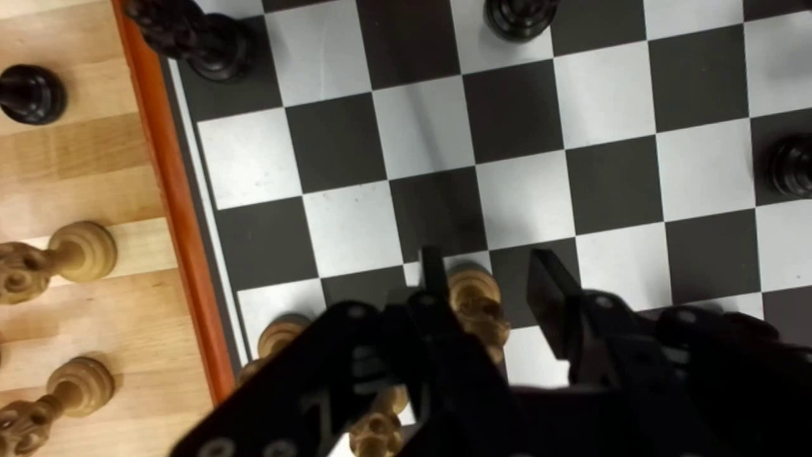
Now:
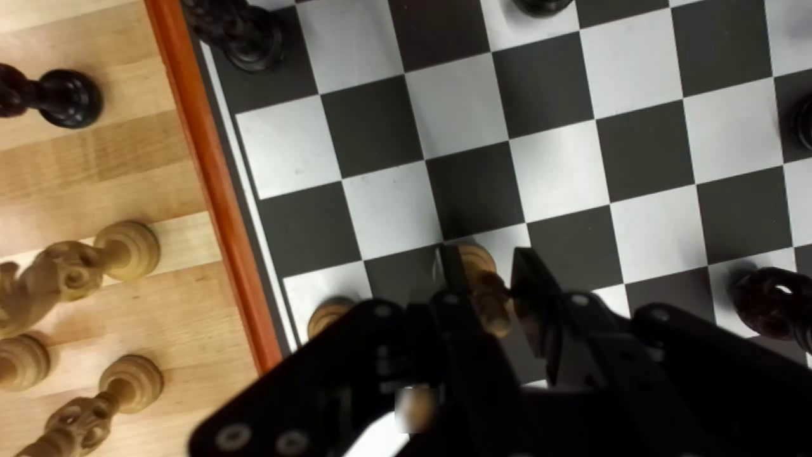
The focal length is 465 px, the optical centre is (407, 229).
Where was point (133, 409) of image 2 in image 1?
[80, 412]
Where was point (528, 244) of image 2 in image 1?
[490, 271]
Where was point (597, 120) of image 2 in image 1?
[567, 151]
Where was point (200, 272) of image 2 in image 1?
[156, 278]
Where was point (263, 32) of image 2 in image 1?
[227, 41]
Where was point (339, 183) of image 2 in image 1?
[299, 198]
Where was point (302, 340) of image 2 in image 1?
[253, 355]
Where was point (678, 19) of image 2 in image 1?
[654, 53]
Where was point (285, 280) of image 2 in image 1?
[239, 293]
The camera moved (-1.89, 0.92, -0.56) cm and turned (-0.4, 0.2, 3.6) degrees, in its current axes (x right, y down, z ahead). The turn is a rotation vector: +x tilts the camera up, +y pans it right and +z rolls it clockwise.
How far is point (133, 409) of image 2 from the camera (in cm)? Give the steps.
Match in image 1: (80, 412)
Lens distortion: small
Corrected for the turn = (80, 412) rotated by (0.4, -0.2, -3.6) degrees = (91, 429)
Disparity in x = 91 - 133 = -42 px
Pixels from centre = 91 - 407 = -316 px
Depth = (focal length · move right - pixels from centre · move ahead) / disparity = (465 · (-1.89) - (-316) · (-0.56)) / (-42) = (-878.85 - 176.96) / (-42) = -1055.81 / (-42) = 25.1 cm
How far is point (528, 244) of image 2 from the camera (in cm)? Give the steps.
Match in image 1: (490, 271)
Lens distortion: small
Corrected for the turn = (490, 271) rotated by (0.4, -0.2, -3.6) degrees = (491, 262)
Disparity in x = 491 - 528 = -37 px
Pixels from centre = 491 - 407 = 84 px
Depth = (focal length · move right - pixels from centre · move ahead) / disparity = (465 · (-1.89) - 84 · (-0.56)) / (-37) = (-878.85 - (-47.04)) / (-37) = -831.81 / (-37) = 22.5 cm
